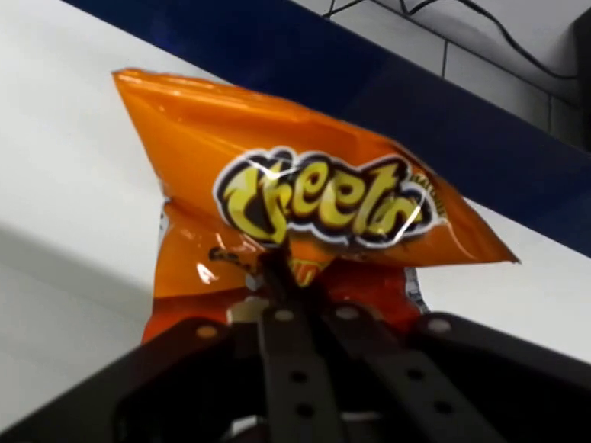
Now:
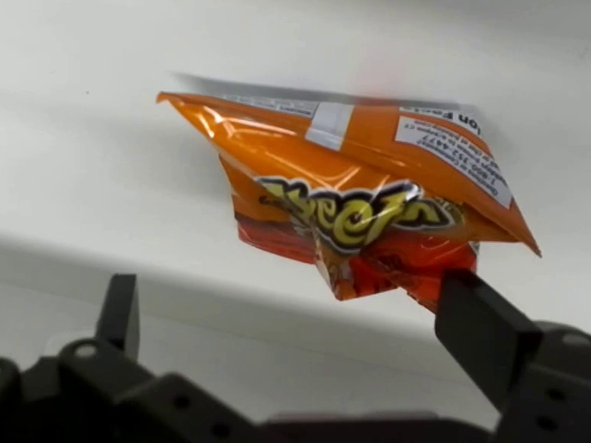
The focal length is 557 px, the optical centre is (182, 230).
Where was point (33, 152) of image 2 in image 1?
[20, 161]
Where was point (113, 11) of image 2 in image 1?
[97, 95]
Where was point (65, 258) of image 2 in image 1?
[22, 239]
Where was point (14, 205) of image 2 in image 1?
out of view
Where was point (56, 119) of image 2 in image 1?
[42, 144]
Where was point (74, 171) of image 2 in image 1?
[46, 180]
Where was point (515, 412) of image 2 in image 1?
on the gripper
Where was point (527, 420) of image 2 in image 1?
on the gripper
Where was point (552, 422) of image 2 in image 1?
on the gripper
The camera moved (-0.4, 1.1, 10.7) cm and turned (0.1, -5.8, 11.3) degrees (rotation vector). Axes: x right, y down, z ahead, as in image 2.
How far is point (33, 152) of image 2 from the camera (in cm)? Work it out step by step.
Same point in image 1: (20, 161)
Lens distortion: small
Without the rotation = (20, 161) rotated by (-0.1, 5.8, -11.3) degrees = (69, 190)
Shift in y = 190 - 152 = 38 px
Pixels from centre = 190 - 230 = -40 px
Depth = (focal length × move down - pixels from centre × move ahead) / shift = (557 × 1.1 - (-40) × 10.7) / 38 = (612.7 - (-428)) / 38 = 1040.7 / 38 = 27.4 cm
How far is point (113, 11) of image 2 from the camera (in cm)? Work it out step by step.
Same point in image 1: (97, 95)
Lens distortion: small
Without the rotation = (97, 95) rotated by (-0.1, 5.8, -11.3) degrees = (129, 111)
Shift in y = 111 - 11 = 100 px
Pixels from centre = 111 - 230 = -119 px
Depth = (focal length × move down - pixels from centre × move ahead) / shift = (557 × 1.1 - (-119) × 10.7) / 100 = (612.7 - (-1273.3)) / 100 = 1886 / 100 = 18.9 cm
